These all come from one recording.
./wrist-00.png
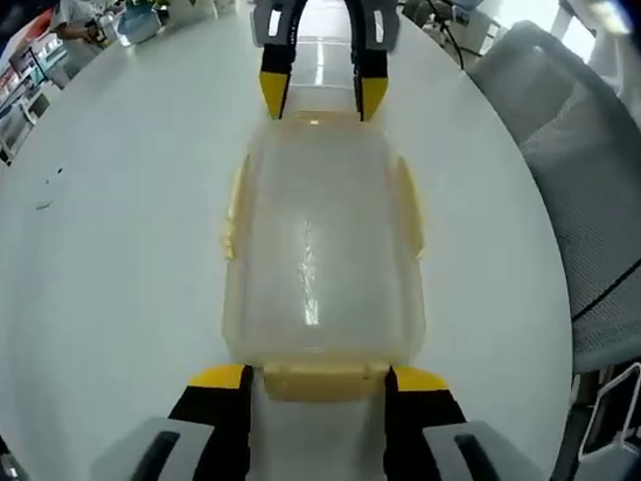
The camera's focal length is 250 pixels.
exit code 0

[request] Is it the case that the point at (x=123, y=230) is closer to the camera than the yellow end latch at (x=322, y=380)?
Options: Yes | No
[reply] No
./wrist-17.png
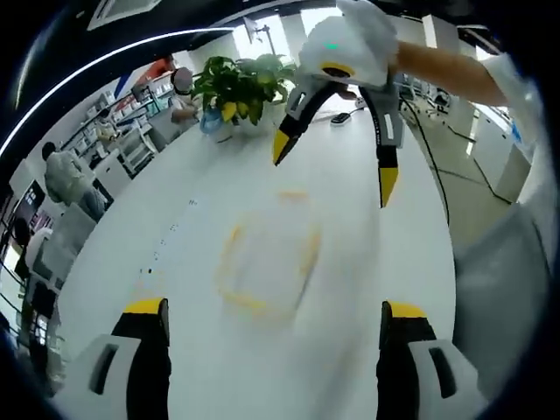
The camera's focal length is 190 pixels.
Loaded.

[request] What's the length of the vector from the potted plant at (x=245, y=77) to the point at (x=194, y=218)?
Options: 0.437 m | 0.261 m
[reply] 0.437 m
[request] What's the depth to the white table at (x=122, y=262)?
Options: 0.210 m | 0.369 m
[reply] 0.369 m
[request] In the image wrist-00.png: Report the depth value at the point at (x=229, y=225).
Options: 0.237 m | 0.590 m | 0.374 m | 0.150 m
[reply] 0.150 m
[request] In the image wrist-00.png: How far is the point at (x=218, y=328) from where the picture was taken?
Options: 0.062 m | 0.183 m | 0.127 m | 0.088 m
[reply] 0.127 m
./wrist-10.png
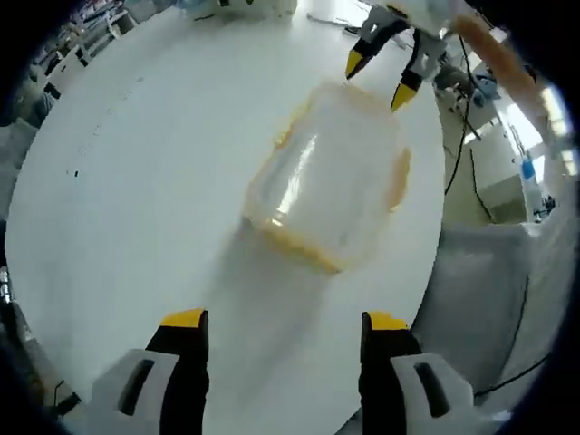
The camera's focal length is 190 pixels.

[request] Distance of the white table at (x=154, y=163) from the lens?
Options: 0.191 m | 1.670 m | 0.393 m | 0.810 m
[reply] 0.191 m
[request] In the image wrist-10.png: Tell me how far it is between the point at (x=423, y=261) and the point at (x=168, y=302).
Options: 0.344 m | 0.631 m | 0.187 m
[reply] 0.344 m
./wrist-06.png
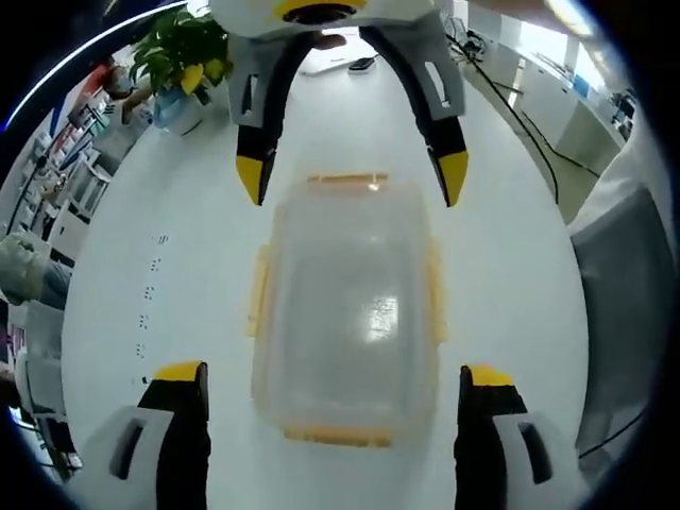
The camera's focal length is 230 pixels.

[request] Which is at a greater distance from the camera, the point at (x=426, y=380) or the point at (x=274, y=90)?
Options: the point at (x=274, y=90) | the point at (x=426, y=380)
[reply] the point at (x=426, y=380)
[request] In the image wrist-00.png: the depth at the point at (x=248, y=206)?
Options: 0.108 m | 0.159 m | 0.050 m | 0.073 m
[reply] 0.159 m
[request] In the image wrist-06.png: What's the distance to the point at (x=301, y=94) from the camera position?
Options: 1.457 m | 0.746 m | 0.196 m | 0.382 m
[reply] 0.382 m
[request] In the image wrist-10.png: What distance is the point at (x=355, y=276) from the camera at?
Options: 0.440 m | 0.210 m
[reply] 0.210 m
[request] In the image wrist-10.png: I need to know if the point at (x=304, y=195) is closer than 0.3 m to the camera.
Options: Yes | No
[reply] Yes
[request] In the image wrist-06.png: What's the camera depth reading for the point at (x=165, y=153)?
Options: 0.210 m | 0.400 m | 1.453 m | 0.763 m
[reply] 0.400 m
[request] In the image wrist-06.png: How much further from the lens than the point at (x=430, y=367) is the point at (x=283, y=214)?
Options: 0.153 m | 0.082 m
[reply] 0.082 m
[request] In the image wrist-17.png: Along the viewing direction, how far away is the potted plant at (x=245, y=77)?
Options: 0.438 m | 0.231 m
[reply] 0.438 m
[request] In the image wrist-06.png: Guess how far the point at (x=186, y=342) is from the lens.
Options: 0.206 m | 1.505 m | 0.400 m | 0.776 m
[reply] 0.206 m
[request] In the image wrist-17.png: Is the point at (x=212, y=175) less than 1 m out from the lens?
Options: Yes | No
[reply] Yes
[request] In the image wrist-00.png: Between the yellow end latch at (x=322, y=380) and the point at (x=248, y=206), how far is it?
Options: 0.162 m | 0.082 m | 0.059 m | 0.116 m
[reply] 0.116 m
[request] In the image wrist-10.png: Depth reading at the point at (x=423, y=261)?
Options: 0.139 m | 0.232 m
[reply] 0.232 m
